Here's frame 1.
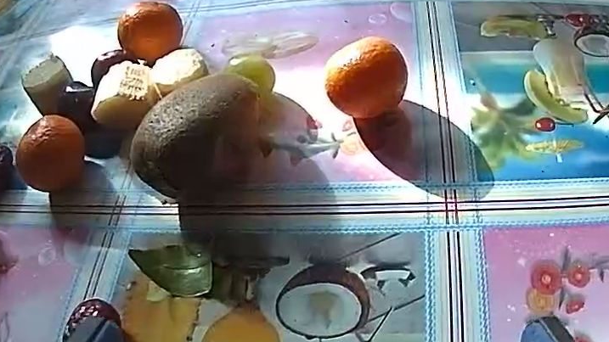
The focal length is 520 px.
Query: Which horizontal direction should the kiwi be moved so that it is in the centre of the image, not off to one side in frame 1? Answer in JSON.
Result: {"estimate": "right"}
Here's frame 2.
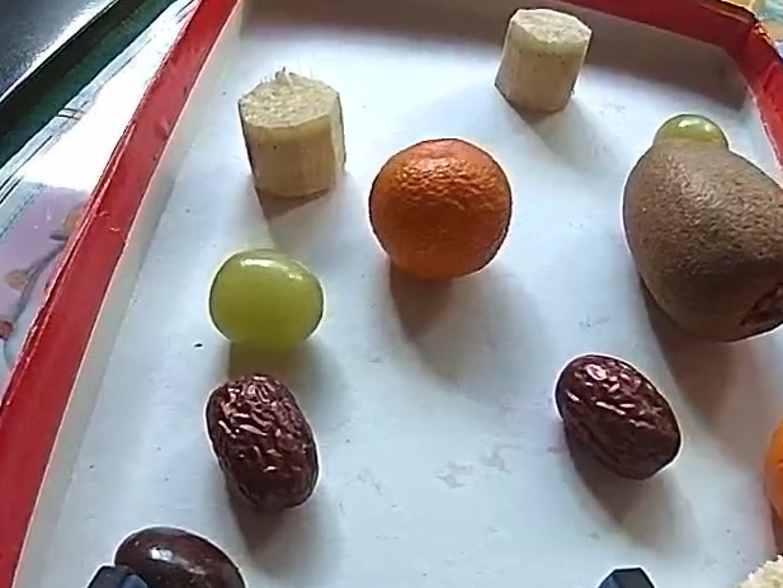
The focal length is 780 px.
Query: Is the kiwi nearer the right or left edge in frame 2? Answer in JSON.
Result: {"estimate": "right"}
